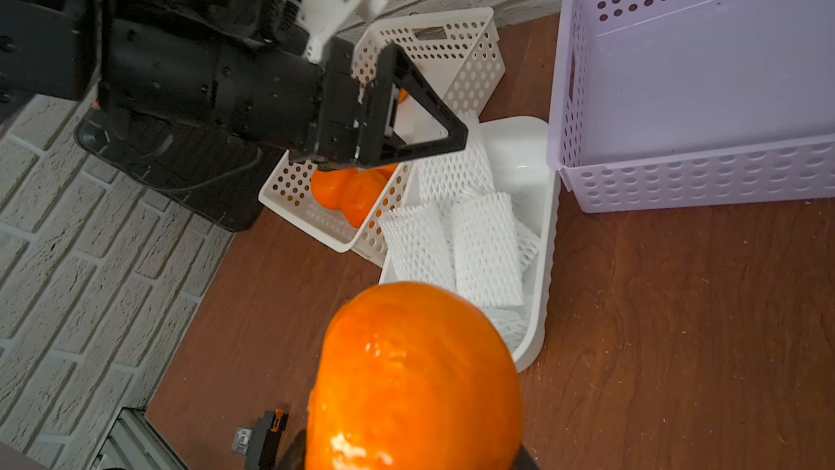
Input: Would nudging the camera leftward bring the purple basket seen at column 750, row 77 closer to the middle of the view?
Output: no
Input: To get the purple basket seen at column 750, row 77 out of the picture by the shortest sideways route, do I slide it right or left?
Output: right
